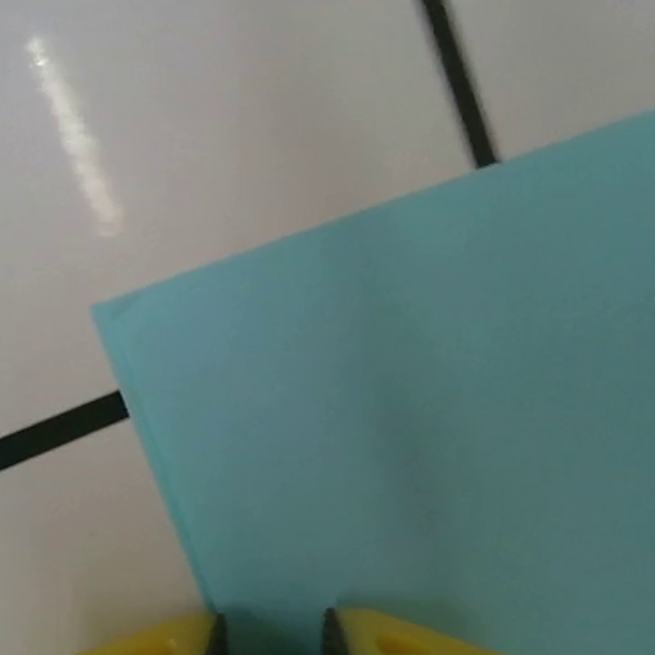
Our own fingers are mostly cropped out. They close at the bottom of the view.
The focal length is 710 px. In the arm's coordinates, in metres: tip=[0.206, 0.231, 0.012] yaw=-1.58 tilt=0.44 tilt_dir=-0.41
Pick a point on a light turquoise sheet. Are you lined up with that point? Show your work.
Light turquoise sheet: pixel (515, 407)
Spot straight below the gripper: (270, 637)
Offset right in the picture ≈ 0.035 m
Offset up in the picture ≈ 0.030 m
Picture right, in the arm's axes = (cos(yaw), sin(yaw)) = (cos(-1.58), sin(-1.58)) = (-0.009, -1.000)
Picture up, in the arm's axes = (-sin(yaw), cos(yaw)) = (1.000, -0.009)
Move = offset right · picture right + offset up · picture up = 0.035 · (-0.009, -1.000) + 0.030 · (1.000, -0.009) = (0.030, -0.035) m
Target = tip + move = (0.206, 0.231) + (0.030, -0.035) = (0.236, 0.196) m
Length of the move = √(0.030² + (-0.035)²) = 0.046 m
Lined up (within 0.02 m)? 0.046 ≥ 0.02, so no
